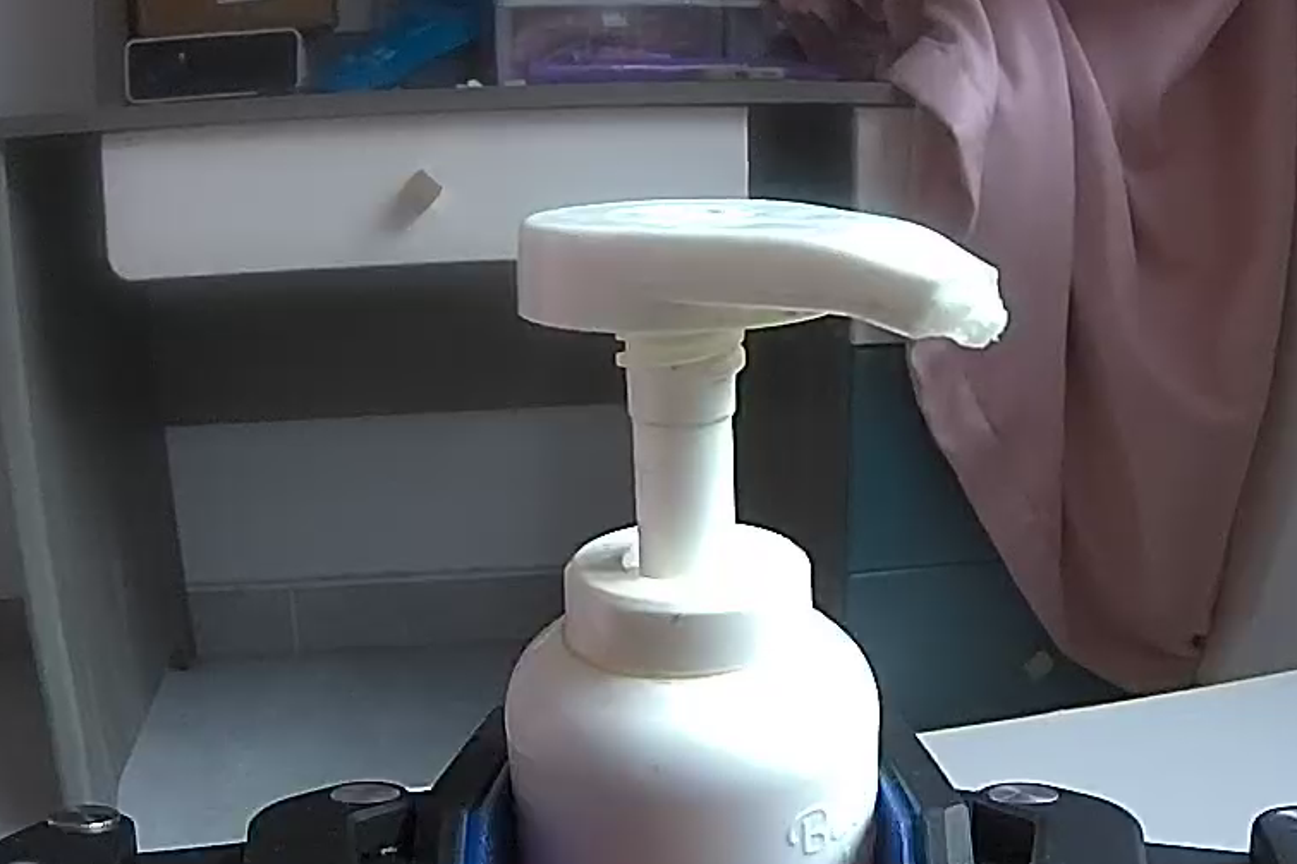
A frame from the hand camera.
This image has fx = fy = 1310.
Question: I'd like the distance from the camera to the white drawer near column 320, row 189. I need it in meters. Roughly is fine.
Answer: 1.17 meters

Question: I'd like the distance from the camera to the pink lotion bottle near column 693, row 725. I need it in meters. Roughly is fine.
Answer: 0.11 meters

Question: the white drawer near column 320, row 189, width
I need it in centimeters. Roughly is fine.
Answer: 14 centimeters

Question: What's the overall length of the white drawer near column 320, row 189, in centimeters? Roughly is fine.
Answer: 61 centimeters

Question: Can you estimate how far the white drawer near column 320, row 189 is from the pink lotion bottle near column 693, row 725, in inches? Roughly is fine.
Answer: 45 inches

